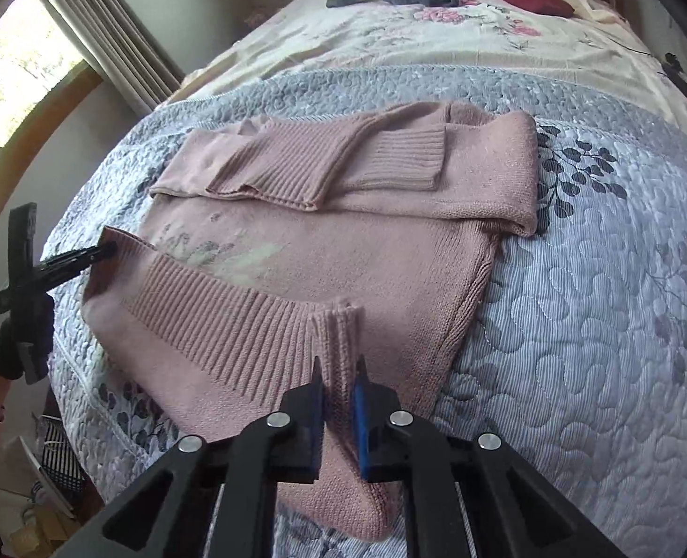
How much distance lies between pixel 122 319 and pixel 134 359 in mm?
58

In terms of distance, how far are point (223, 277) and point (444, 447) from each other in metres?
0.244

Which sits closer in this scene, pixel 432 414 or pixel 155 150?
pixel 432 414

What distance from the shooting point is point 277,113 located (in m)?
0.437

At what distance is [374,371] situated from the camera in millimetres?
169

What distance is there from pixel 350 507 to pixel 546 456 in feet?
0.379

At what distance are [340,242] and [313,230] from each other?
33 millimetres

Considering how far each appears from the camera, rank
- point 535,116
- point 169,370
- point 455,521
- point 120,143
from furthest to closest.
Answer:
point 120,143 > point 535,116 > point 169,370 > point 455,521

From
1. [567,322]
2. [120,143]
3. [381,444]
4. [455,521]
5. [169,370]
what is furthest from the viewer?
[120,143]

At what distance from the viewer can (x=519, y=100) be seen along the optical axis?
0.884 ft

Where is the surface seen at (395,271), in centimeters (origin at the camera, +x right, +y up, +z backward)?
(3.7, 0.6, -20.5)

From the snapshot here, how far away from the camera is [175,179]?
0.367 m

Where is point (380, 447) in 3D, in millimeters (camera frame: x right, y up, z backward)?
(11, -48, -71)

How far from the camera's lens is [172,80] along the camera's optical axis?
1.017 metres

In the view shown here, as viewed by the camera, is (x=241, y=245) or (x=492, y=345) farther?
(x=241, y=245)

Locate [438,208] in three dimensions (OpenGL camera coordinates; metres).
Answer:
(0.076, 0.057, -0.216)

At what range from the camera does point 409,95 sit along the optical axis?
35.5 cm

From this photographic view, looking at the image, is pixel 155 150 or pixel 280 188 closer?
pixel 280 188

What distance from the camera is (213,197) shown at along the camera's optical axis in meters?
0.333

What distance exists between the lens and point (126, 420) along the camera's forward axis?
0.216 meters

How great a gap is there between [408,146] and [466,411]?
0.824 ft

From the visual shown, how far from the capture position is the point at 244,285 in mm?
244

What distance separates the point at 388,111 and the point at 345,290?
9.27 inches
